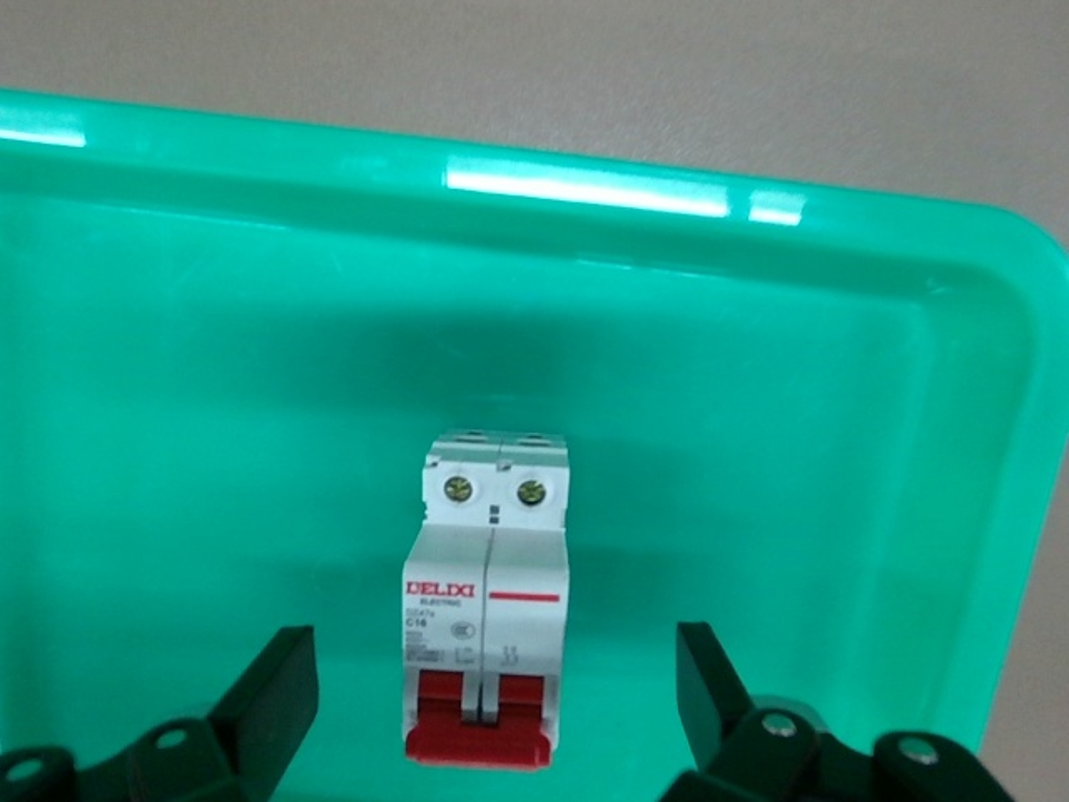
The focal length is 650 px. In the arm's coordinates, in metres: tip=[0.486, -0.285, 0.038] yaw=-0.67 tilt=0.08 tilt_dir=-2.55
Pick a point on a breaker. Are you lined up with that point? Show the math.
Breaker: pixel (488, 604)
Going straight down, the gripper lands at: (496, 638)
Gap right in the picture ≈ 0.001 m
Gap up in the picture ≈ 0.018 m
Picture right, in the arm's axes = (cos(yaw), sin(yaw)) = (cos(-0.67), sin(-0.67)) = (0.784, -0.621)
Picture up, in the arm's axes = (-sin(yaw), cos(yaw)) = (0.621, 0.784)
Move = gap right × picture right + gap up × picture up = 0.001 × (0.784, -0.621) + 0.018 × (0.621, 0.784) = (0.012, 0.013) m
Goal = tip + move = (0.486, -0.285) + (0.012, 0.013) = (0.498, -0.272) m
Length of the move = √(0.012² + 0.013²) = 0.018 m
Lined up (within 0.02 m)? 0.018 < 0.02, so yes
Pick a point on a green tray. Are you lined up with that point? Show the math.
Green tray: pixel (202, 420)
Going straight down, the gripper lands at: (496, 638)
Gap right in the picture ≈ -0.093 m
Gap up in the picture ≈ 0.048 m
Picture right, in the arm's axes = (cos(yaw), sin(yaw)) = (cos(-0.67), sin(-0.67)) = (0.784, -0.621)
Picture up, in the arm's axes = (-sin(yaw), cos(yaw)) = (0.621, 0.784)
Move = gap right × picture right + gap up × picture up = -0.093 × (0.784, -0.621) + 0.048 × (0.621, 0.784) = (-0.043, 0.095) m
Goal = tip + move = (0.486, -0.285) + (-0.043, 0.095) = (0.443, -0.190) m
Length of the move = √((-0.043)² + 0.095²) = 0.104 m
Lined up (within 0.02 m)? 0.104 ≥ 0.02, so no
